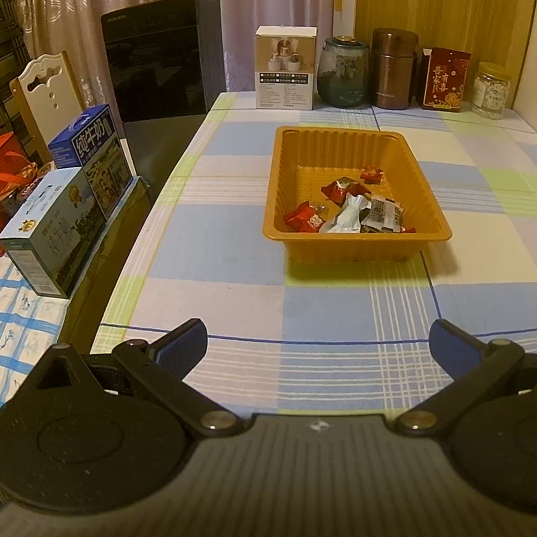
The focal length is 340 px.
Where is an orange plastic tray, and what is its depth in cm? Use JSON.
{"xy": [311, 156], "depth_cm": 56.5}
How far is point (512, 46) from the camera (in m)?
0.737
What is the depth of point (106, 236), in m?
0.839
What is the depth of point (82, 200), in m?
0.730
